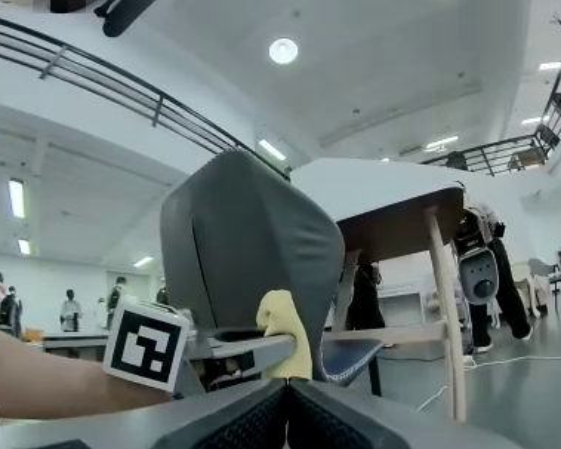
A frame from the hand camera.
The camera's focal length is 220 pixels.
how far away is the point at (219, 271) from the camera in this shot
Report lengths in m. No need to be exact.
about 0.4 m

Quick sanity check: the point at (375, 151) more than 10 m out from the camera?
no

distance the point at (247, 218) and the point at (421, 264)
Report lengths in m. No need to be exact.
about 3.5 m

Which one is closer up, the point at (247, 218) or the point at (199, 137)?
the point at (247, 218)

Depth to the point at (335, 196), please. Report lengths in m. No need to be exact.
about 4.3 m

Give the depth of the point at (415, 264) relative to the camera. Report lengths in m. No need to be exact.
about 3.1 m

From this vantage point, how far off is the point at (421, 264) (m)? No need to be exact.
about 3.0 m

